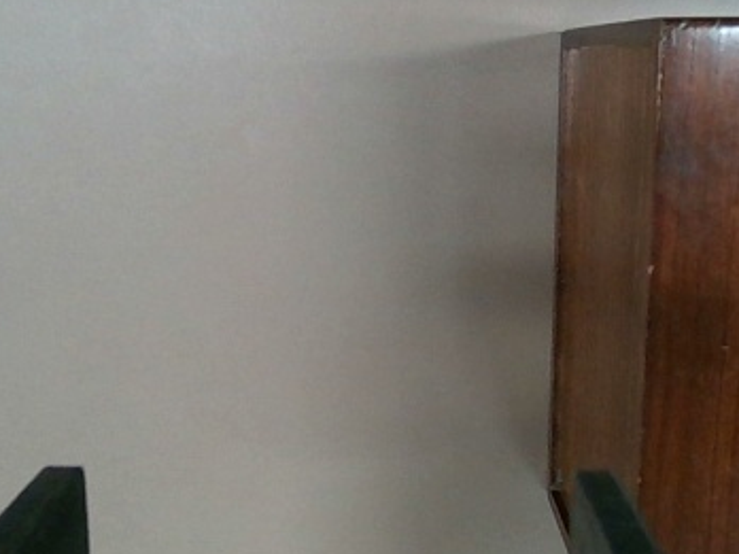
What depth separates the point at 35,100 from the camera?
0.58 meters

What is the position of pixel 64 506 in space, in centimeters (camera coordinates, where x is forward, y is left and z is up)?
(14.5, 5.2, -3.9)

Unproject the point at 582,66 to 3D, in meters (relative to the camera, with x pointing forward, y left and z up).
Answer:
(0.510, -0.136, 0.134)

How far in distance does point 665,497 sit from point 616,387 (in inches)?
2.42

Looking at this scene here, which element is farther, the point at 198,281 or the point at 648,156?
the point at 198,281

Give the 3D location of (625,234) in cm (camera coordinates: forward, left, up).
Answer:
(41.7, -13.0, 2.2)

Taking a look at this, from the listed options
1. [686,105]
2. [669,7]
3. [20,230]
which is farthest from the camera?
[20,230]

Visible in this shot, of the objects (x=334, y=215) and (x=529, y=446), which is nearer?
(x=334, y=215)

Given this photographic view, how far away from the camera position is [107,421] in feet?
2.10

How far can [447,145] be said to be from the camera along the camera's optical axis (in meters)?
0.58

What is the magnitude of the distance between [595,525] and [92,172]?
0.52m

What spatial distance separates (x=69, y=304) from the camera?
616mm

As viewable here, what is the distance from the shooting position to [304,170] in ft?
1.92

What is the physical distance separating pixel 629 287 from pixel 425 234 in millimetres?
205

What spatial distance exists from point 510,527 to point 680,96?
0.40 meters

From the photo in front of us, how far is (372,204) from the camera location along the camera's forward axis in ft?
1.94

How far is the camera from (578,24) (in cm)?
55.4

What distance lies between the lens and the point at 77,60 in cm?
57.0

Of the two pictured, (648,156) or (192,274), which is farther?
(192,274)

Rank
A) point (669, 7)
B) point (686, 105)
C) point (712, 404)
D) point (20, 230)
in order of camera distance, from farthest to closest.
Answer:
point (20, 230), point (669, 7), point (712, 404), point (686, 105)

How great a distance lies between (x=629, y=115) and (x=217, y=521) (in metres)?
0.45

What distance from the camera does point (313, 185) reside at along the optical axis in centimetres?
58.9

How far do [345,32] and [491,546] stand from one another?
15.99 inches
